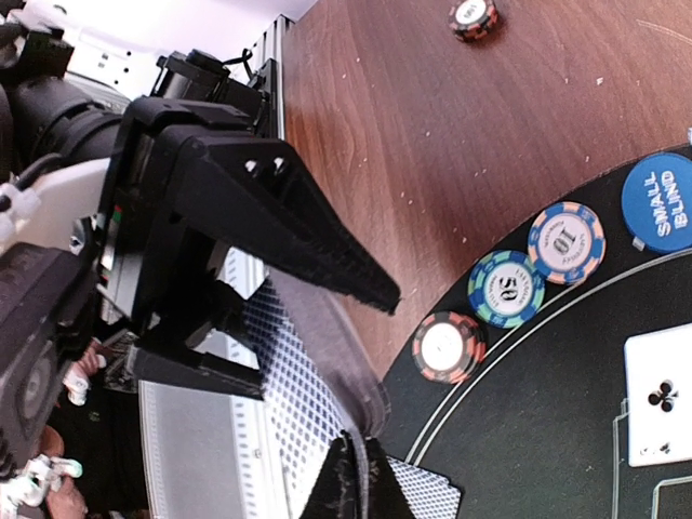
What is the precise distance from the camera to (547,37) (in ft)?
0.623

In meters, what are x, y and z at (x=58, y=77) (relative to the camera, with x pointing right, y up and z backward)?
(-0.162, 0.099, -0.141)

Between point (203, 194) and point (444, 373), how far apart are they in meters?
0.159

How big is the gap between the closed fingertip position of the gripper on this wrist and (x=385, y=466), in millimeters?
19

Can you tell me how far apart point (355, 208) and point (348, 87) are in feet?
0.432

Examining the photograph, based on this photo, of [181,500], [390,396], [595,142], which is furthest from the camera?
[181,500]

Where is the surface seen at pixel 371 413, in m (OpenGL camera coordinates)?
(0.005, -0.039, -0.085)

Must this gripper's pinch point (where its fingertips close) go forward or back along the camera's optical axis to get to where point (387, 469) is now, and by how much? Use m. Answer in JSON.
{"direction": "back", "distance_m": 0.019}

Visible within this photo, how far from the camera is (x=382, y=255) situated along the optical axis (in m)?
0.261

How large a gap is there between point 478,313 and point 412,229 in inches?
3.09

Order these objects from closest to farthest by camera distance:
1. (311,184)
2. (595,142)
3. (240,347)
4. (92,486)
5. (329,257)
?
(329,257)
(311,184)
(595,142)
(240,347)
(92,486)

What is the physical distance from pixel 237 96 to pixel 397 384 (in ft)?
1.204

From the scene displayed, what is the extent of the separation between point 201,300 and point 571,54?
0.253m

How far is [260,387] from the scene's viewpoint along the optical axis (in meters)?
0.128

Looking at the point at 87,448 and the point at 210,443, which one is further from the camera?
the point at 87,448

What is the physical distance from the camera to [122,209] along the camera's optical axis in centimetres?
9.9

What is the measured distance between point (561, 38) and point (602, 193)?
113mm

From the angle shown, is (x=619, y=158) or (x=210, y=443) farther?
(x=210, y=443)

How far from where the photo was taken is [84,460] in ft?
2.244

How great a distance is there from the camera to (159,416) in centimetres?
53.8

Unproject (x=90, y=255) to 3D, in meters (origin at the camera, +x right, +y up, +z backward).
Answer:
(-0.087, 0.000, -0.101)

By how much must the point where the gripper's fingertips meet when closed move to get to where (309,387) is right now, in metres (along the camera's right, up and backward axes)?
(-0.014, 0.016, -0.011)

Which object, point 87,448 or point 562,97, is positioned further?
point 87,448

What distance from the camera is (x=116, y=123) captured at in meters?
0.122

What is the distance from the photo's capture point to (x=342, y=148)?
1.045 feet

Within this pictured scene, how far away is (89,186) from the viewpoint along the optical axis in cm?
9.3

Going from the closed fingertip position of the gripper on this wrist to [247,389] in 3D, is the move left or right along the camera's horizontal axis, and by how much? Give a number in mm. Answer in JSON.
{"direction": "left", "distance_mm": 41}
